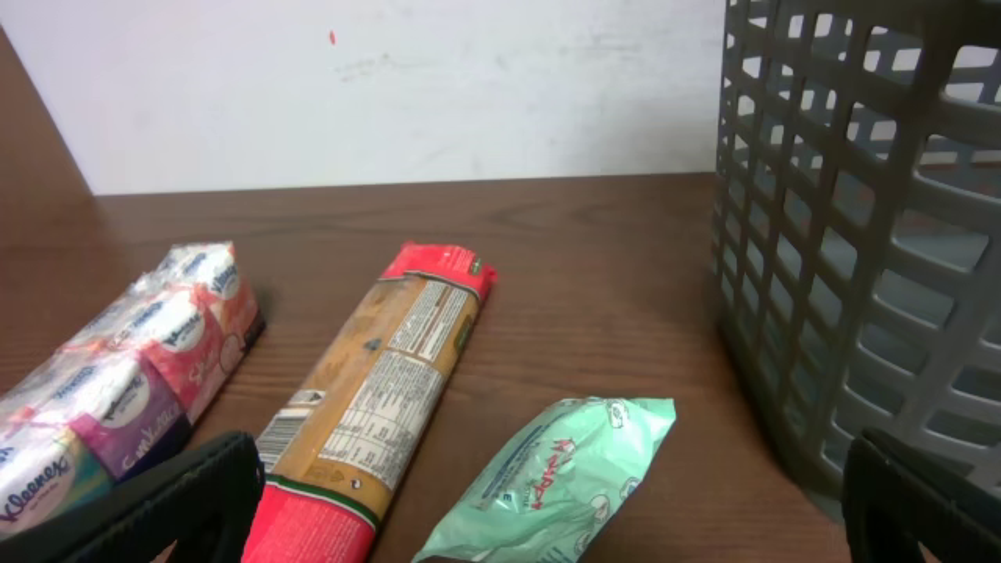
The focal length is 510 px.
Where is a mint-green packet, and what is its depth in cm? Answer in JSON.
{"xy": [560, 477], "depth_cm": 22.4}
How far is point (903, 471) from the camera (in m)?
0.065
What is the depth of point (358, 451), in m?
0.262
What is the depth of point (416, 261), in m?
0.402
